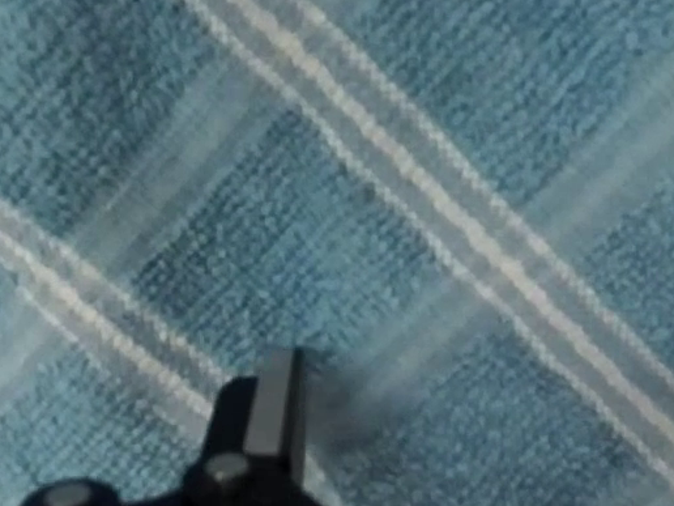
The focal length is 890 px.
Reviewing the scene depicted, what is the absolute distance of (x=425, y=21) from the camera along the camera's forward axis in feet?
0.45

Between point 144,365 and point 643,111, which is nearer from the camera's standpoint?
point 643,111

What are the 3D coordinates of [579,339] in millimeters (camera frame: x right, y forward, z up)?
(40, 148, -14)

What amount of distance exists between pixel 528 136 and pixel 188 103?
0.05 m

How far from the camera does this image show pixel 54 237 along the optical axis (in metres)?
0.15

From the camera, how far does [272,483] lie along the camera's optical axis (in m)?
0.11

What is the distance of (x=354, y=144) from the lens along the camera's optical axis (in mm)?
143

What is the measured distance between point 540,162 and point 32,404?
10.1cm

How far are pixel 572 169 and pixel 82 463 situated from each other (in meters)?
0.10

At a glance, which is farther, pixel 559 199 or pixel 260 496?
pixel 559 199

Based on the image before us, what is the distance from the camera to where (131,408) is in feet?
0.53

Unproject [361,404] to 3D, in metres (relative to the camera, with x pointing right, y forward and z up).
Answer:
(0.004, 0.156, -0.027)

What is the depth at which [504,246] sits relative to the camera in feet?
0.47

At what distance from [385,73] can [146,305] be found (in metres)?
0.06

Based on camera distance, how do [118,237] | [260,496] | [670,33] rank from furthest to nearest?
1. [118,237]
2. [670,33]
3. [260,496]

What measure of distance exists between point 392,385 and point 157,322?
4.3 centimetres

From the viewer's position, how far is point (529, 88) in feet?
0.45

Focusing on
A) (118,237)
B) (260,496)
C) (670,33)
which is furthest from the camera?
(118,237)

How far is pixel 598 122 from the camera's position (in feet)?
0.45

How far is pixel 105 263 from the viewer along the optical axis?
0.509 ft

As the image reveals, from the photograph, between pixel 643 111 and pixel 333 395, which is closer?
pixel 643 111

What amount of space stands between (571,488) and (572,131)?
0.206 feet

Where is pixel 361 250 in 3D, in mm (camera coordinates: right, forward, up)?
(4, 149, 0)
